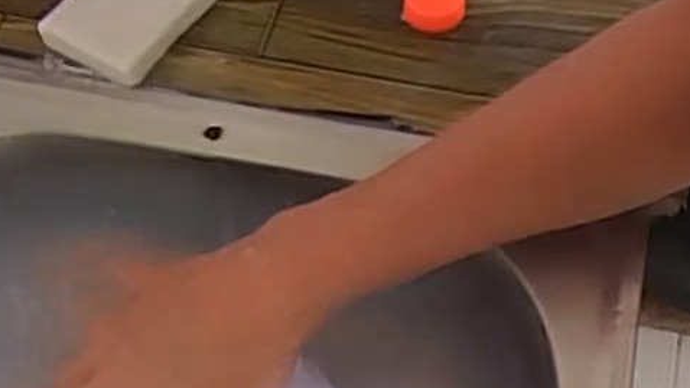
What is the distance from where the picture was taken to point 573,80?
368 millimetres

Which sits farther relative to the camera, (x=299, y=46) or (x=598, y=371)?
(x=299, y=46)

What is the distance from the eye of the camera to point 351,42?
1.613 ft

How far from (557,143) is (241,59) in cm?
19.2

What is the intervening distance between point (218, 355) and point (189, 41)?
19.3 cm

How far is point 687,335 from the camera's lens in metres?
1.238

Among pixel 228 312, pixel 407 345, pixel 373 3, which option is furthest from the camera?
pixel 373 3

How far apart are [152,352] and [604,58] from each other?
0.700ft

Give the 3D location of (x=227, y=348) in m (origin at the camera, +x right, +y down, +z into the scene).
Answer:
(-0.044, 0.059, 0.376)

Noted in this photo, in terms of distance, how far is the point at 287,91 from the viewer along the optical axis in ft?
1.567

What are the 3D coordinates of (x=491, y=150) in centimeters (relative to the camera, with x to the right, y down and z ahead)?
(5.7, -1.7, 36.9)

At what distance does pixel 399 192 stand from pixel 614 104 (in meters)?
0.089

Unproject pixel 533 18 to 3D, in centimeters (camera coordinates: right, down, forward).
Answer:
(9.8, -9.2, 49.2)

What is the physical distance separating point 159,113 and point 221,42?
0.053m

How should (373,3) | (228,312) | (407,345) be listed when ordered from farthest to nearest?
(373,3)
(407,345)
(228,312)

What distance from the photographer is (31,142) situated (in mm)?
485

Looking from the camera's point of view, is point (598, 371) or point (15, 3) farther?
point (15, 3)

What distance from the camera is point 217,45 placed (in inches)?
19.69

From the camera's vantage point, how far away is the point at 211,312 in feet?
1.262

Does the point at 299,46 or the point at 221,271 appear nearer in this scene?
the point at 221,271

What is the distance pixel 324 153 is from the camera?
1.501 ft

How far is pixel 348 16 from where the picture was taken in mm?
500

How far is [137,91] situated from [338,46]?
0.332 ft
